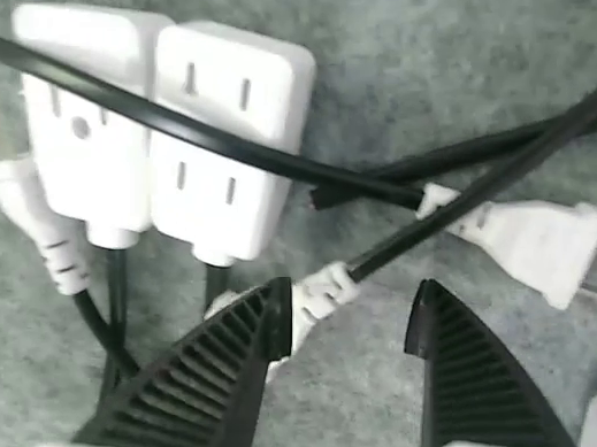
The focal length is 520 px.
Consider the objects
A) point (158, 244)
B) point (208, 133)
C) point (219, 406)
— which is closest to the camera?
point (219, 406)

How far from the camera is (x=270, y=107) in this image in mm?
114

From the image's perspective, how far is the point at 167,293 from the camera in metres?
0.17

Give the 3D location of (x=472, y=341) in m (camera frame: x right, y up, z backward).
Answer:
(0.035, -0.024, -0.104)

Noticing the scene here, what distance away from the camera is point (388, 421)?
6.47 inches

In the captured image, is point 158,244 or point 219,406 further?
point 158,244

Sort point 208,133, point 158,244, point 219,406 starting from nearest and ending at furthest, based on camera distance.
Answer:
point 219,406 < point 208,133 < point 158,244

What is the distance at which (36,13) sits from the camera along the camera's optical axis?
0.12 metres

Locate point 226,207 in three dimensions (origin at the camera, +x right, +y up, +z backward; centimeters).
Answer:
(-1.8, 0.4, -12.7)

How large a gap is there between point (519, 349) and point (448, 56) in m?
0.08

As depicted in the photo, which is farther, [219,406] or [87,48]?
[87,48]

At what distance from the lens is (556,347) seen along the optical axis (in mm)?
139

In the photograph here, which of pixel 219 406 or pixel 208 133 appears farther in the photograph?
pixel 208 133

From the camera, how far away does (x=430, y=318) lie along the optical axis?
0.11 metres

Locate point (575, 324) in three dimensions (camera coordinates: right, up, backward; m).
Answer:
(0.073, -0.027, -0.136)

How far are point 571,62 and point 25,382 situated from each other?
202 millimetres

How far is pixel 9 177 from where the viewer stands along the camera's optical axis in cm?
14.2

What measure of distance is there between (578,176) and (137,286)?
0.433 ft

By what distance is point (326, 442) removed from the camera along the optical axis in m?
0.17

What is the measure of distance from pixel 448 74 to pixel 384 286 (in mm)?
61

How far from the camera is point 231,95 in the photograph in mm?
116

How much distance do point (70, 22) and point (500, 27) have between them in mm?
99

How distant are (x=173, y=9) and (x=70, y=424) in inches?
5.89
